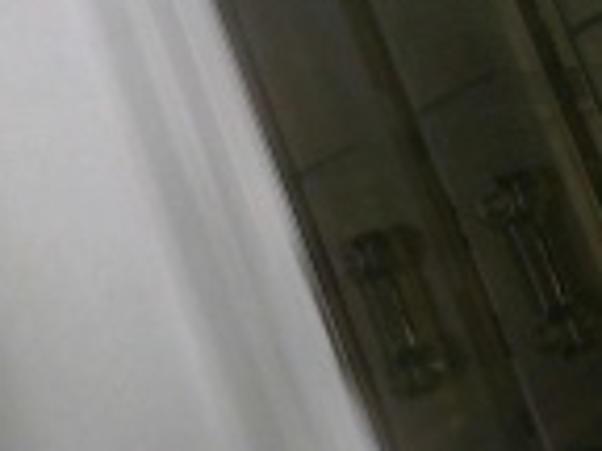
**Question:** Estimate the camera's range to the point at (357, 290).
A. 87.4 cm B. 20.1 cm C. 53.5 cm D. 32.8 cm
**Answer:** B

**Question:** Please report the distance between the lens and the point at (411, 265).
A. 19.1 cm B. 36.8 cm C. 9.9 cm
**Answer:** A

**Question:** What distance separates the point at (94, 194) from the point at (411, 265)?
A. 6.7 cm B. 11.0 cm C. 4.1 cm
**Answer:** A

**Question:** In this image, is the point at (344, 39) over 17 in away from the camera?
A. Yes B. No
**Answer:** B

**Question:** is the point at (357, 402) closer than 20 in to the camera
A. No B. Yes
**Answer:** B

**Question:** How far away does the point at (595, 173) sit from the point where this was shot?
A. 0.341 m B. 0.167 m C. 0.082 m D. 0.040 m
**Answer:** B

